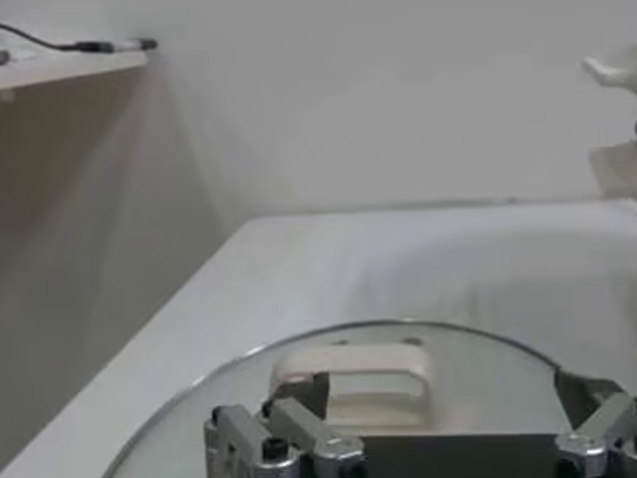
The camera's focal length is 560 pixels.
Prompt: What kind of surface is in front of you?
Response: A plain white tabletop

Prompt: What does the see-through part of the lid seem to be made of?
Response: It seems to be made of clear glass.

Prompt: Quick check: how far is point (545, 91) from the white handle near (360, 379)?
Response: It's about 17.9 inches.

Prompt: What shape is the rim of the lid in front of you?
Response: The rim is round.

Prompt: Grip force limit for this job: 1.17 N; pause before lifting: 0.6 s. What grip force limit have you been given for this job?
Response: My grip force limit for this job is 1.17 N.

